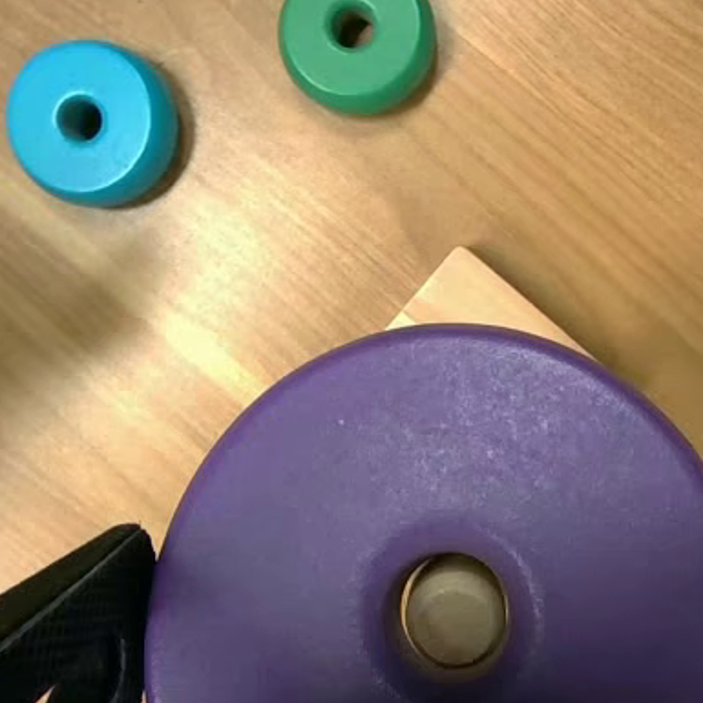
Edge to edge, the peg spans 1.3 cm.
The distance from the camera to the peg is 8.9 cm.
